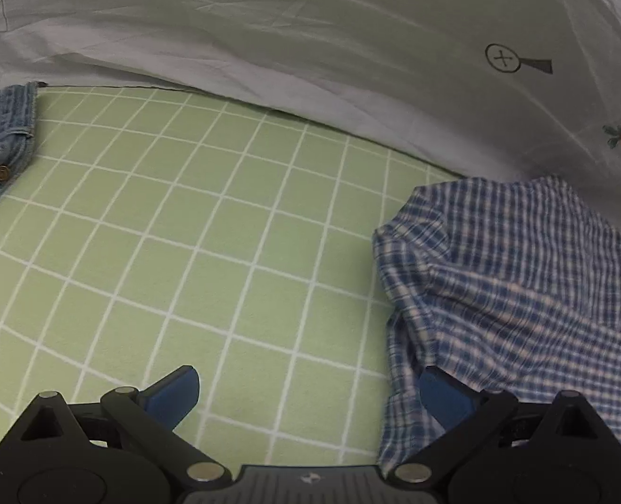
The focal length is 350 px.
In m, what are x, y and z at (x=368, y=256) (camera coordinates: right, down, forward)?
(0.040, 0.003, 0.242)

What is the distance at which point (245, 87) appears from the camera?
0.964 ft

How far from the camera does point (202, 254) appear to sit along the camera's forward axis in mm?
218

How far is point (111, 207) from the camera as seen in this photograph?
0.224 metres

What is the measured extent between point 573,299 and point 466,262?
0.357 ft

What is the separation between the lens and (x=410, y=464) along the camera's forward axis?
5.9 centimetres

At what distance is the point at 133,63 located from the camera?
0.284m

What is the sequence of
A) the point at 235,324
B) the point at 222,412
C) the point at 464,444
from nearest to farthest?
the point at 464,444
the point at 222,412
the point at 235,324

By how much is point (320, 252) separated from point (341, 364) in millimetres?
76

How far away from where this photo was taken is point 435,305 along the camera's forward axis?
0.193 m

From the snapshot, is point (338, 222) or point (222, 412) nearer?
point (222, 412)

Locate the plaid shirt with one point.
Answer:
[512, 283]

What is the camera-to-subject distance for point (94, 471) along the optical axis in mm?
49

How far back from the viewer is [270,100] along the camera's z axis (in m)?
0.296

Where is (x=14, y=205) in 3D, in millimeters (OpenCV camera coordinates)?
(-238, -45, 208)

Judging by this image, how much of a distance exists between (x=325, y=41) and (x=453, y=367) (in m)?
0.259

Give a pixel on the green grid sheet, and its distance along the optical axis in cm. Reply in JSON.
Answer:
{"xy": [197, 245], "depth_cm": 22.1}

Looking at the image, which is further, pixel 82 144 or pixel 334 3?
pixel 82 144

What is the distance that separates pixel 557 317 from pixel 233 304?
0.695ft
